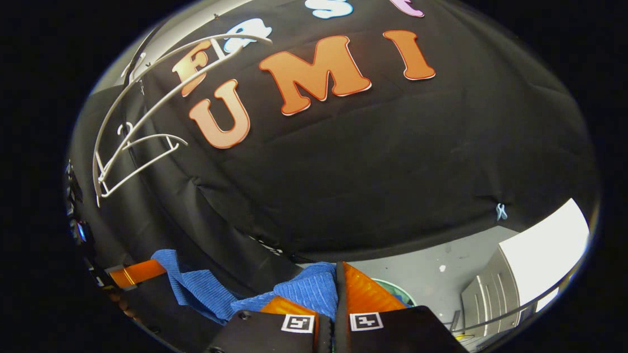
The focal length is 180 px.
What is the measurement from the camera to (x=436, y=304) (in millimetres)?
602

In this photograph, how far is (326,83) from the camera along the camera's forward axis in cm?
61.9

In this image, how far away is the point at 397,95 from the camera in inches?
24.70

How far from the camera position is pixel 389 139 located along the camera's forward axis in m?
0.736

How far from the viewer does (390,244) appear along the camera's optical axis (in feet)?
3.789

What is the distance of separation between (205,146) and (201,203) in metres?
0.331

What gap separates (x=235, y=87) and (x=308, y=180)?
0.596 meters

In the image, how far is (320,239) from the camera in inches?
43.88

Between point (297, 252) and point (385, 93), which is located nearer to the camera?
point (385, 93)

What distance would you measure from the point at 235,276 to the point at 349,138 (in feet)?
4.009

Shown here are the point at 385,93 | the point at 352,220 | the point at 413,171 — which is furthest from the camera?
the point at 352,220

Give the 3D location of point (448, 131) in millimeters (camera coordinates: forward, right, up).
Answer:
(677, 644, 265)

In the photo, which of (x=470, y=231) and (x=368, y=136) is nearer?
(x=368, y=136)

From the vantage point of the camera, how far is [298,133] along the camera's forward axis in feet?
2.426

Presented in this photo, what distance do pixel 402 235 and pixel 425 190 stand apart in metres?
0.444

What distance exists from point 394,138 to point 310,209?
0.598m

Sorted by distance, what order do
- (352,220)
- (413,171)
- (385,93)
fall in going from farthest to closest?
1. (352,220)
2. (413,171)
3. (385,93)

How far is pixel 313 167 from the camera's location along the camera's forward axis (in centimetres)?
82.7

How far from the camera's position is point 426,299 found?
26.79 inches

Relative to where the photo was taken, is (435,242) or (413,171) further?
(435,242)

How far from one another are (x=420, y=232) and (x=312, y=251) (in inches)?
31.56

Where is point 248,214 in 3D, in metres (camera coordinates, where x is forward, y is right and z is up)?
(0.999, -0.393, -0.246)

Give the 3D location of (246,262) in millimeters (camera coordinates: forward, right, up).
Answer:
(1008, -464, -631)
